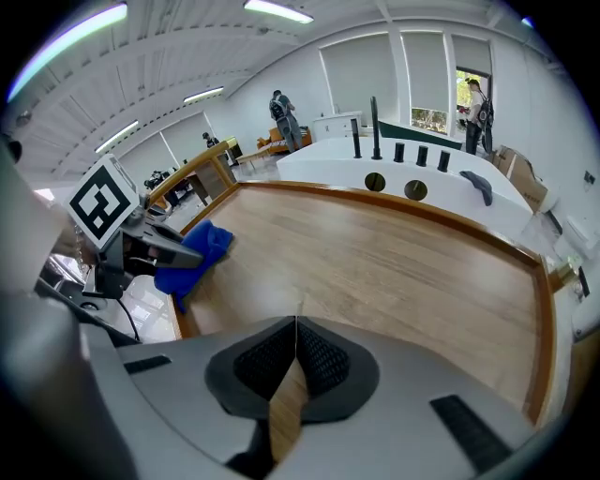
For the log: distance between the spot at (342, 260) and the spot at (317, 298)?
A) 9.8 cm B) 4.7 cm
B

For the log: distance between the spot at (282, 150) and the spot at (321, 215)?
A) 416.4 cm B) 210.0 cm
A

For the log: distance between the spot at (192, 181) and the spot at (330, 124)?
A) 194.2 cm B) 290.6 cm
B

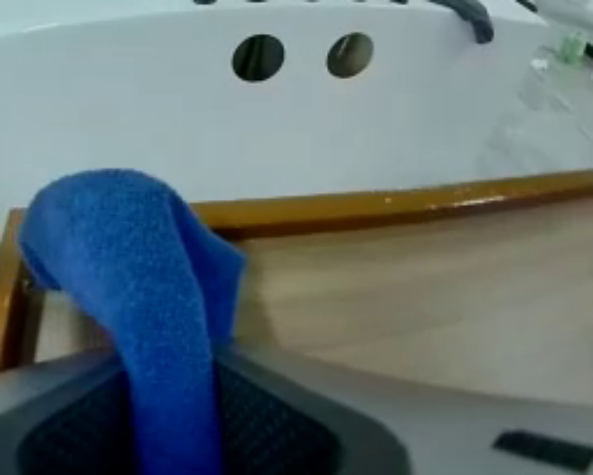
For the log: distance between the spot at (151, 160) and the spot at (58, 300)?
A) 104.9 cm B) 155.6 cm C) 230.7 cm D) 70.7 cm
D

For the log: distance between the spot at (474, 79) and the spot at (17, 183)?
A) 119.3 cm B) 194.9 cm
A

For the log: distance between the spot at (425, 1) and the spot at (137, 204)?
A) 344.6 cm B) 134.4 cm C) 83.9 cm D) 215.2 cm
C

